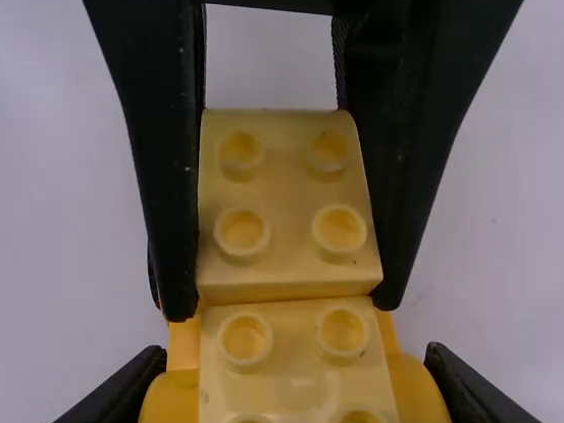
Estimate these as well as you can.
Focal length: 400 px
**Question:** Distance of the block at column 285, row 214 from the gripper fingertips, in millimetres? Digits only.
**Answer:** 43

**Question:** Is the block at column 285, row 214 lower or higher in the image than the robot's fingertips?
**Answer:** higher

